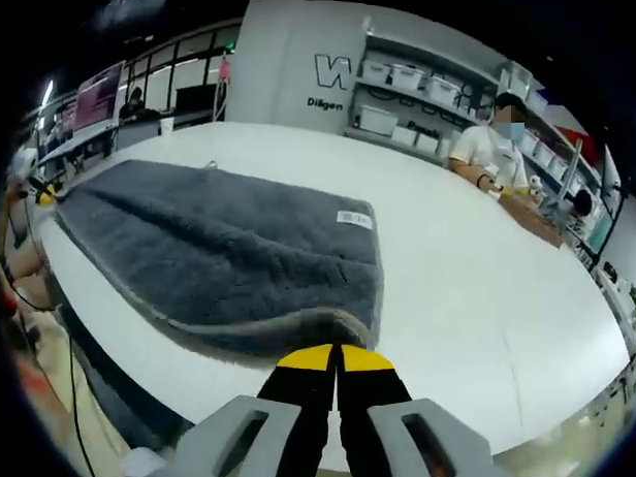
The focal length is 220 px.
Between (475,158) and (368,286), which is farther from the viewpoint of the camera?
(475,158)

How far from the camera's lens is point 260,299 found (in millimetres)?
178

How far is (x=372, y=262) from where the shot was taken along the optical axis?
0.240 m

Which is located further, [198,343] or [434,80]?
[434,80]

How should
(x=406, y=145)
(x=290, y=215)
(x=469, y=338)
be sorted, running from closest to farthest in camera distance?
1. (x=469, y=338)
2. (x=290, y=215)
3. (x=406, y=145)

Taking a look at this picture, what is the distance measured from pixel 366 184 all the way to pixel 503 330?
0.398 metres

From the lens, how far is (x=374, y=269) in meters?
0.225

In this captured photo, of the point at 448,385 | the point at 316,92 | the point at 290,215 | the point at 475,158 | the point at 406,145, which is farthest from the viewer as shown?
the point at 316,92

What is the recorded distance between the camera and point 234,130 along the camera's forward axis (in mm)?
887

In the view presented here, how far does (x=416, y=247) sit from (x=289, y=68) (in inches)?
114.55

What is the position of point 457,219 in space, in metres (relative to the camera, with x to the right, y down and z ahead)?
(0.318, -0.046, 0.424)

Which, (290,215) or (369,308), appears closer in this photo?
(369,308)

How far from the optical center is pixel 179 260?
193 millimetres

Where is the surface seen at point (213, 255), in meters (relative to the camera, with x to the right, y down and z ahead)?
(-0.110, 0.017, 0.210)

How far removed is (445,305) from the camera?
0.203 m

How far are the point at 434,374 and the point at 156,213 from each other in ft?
1.148

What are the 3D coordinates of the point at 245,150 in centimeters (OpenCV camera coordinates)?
(-21.7, -26.2, 58.5)

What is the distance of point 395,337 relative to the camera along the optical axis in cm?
16.5

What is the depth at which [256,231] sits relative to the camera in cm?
24.8

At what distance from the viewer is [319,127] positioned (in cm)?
256.7

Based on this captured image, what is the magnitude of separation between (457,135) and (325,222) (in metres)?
1.514

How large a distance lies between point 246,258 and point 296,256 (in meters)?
0.051

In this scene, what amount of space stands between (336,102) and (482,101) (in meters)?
1.969
